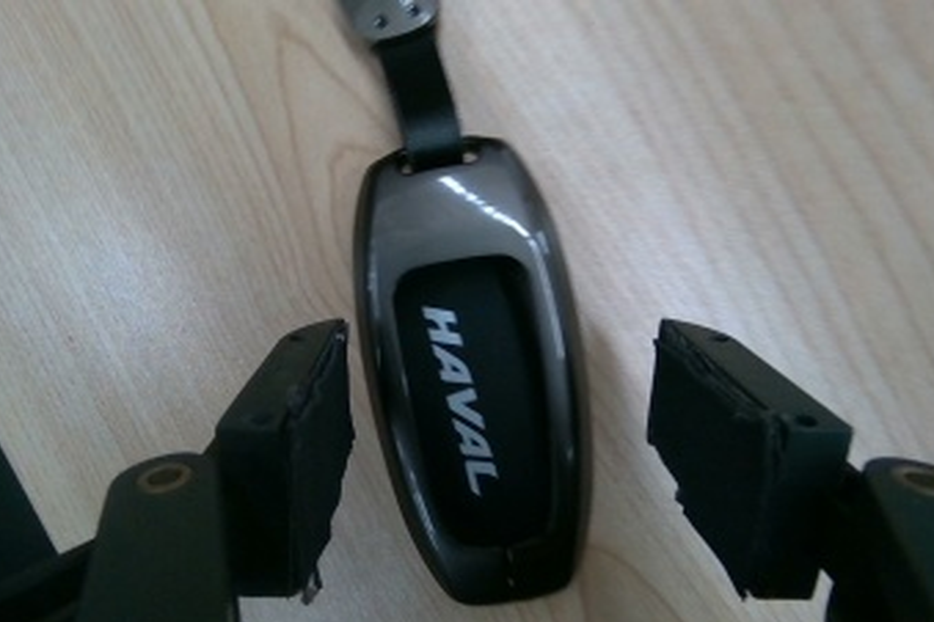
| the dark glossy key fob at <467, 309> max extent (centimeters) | 9 |
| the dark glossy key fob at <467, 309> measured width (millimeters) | 39 |
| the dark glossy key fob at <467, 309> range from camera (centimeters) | 11 |
